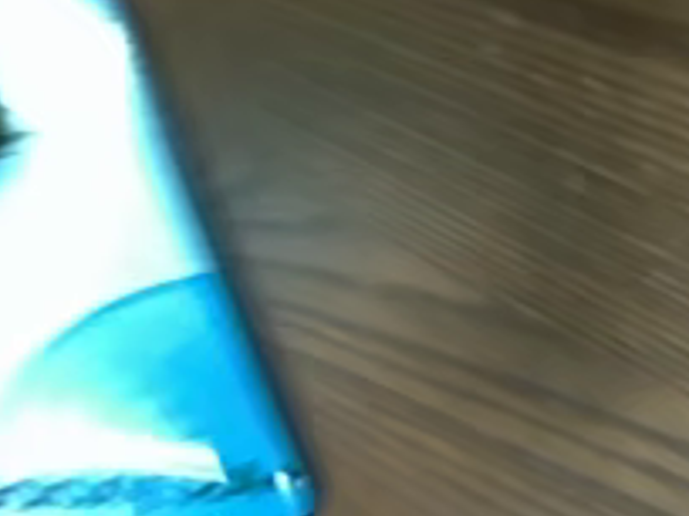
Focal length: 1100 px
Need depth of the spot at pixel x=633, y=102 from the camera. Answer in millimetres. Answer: about 262 millimetres
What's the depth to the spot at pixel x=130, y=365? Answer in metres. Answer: about 0.183 metres
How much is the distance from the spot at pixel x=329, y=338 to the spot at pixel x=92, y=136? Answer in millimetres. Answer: about 222 millimetres
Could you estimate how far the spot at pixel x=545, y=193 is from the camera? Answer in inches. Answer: about 11.4 inches
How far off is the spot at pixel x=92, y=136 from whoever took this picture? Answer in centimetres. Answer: about 16.2 centimetres
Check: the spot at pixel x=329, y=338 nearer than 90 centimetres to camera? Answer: yes
